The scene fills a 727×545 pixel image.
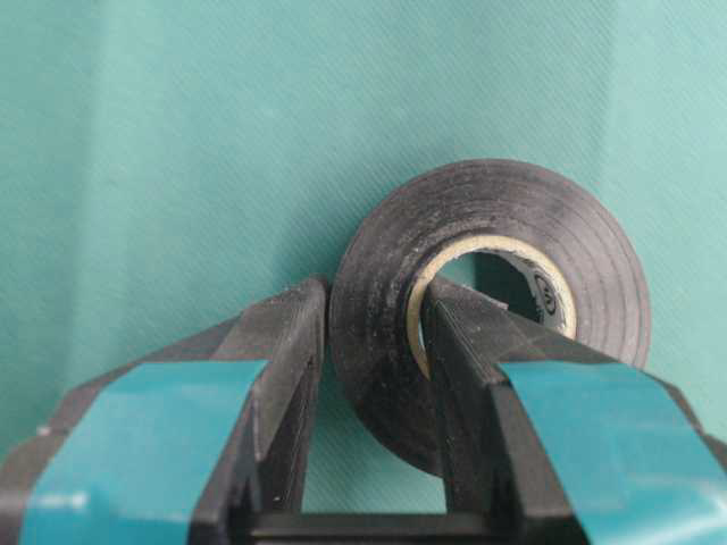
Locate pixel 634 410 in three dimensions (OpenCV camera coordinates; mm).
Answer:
(34, 17, 86)

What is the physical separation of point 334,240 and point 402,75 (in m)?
0.043

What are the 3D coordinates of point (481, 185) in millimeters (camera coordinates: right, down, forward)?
(26, -17, 148)

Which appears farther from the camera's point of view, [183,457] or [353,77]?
[353,77]

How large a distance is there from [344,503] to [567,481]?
0.342 ft

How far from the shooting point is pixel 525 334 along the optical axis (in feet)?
0.376

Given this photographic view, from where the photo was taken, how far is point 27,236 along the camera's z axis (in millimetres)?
162

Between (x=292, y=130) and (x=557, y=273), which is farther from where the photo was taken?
(x=292, y=130)

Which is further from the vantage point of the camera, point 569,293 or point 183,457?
point 569,293

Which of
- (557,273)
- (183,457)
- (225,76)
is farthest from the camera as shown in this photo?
(225,76)

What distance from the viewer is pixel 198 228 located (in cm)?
16.7

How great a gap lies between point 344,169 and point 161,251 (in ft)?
0.152

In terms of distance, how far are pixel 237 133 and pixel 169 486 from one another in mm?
109

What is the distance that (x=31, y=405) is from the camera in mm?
161

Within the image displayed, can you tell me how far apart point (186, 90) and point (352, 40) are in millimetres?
41

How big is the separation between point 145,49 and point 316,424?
0.095 meters

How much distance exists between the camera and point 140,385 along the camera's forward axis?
0.094m

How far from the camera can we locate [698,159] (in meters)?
0.179

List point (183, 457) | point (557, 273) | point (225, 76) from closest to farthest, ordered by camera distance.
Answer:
point (183, 457), point (557, 273), point (225, 76)

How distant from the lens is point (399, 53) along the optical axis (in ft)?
0.567

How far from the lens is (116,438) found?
0.264ft

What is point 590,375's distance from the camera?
0.093m

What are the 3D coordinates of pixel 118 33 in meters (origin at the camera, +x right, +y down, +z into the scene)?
(-0.054, -0.054, 0.166)
